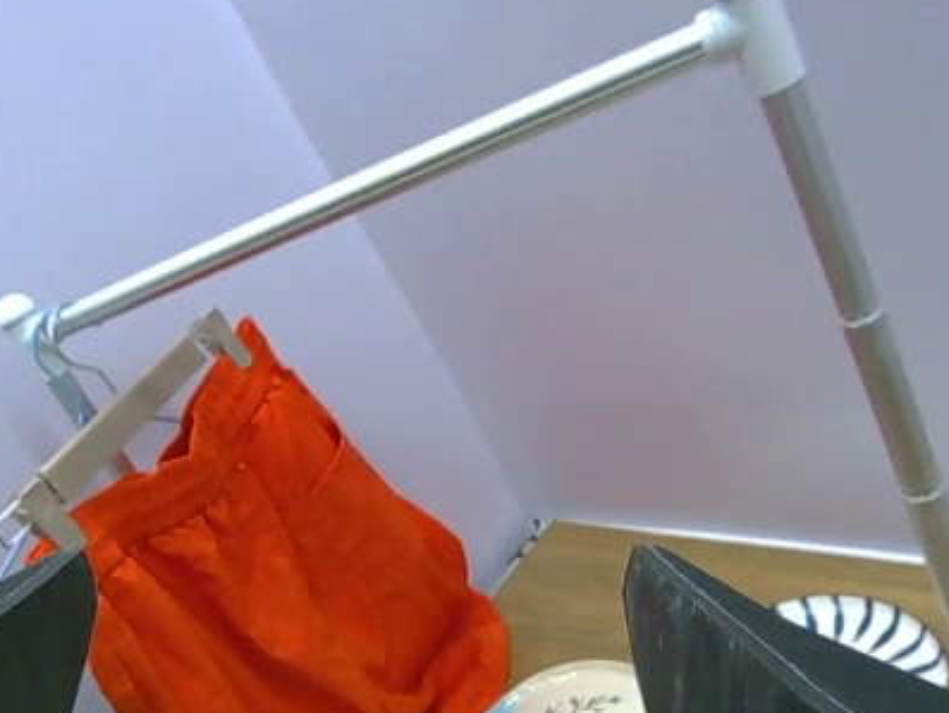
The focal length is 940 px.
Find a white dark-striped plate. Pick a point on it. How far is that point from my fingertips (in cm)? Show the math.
Where the fingertips would meet: at (352, 572), depth ≈ 14.9 cm
White dark-striped plate: at (876, 628), depth ≈ 78.5 cm
Ahead = object depth - fingertip depth = 78.5 - 14.9 = 63.6 cm
Right of the fingertips ≈ 41.4 cm
Down from the fingertips ≈ 13.2 cm
Straight-line distance = sqrt(ahead^2 + right^2 + down^2) = sqrt(63.6^2 + 41.4^2 + 13.2^2) = 77.0 cm
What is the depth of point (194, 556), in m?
0.70
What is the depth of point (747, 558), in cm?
94.4
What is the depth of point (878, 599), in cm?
82.2
